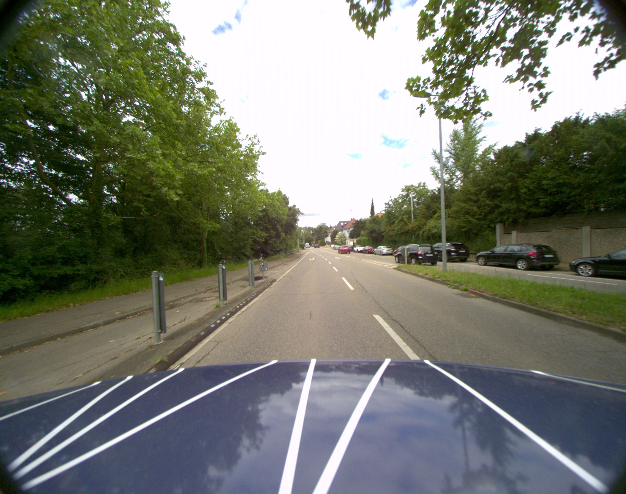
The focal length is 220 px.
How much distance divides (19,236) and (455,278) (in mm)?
14743

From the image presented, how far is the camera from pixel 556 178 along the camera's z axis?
44.0ft

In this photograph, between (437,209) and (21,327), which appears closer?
(21,327)

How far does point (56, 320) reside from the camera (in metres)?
5.70

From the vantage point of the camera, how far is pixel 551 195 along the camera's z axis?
14212mm

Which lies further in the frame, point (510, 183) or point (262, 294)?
point (510, 183)

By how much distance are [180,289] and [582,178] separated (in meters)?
21.6

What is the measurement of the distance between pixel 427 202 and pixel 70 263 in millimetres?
28665

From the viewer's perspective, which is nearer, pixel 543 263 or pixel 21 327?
pixel 21 327

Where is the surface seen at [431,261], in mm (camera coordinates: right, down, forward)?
(7733, 799, 14429)

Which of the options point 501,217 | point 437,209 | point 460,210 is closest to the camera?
point 501,217

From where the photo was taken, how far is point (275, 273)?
15.5 m

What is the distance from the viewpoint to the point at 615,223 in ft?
38.4

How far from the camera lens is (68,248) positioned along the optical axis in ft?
27.7

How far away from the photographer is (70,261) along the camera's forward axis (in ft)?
29.1

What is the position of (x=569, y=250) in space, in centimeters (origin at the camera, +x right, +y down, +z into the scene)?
(1553, 8, 1337)

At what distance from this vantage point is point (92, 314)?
622 centimetres

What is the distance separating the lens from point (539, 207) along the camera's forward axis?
14908 mm

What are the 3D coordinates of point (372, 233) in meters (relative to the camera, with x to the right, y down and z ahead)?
(10.86, -3.03, 40.87)

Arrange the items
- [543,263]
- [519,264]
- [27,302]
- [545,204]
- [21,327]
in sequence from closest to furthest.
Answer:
[21,327] → [27,302] → [543,263] → [519,264] → [545,204]

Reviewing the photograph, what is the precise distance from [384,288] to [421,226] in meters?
19.7

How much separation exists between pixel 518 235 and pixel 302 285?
17174 mm

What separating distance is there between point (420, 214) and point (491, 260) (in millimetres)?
14970
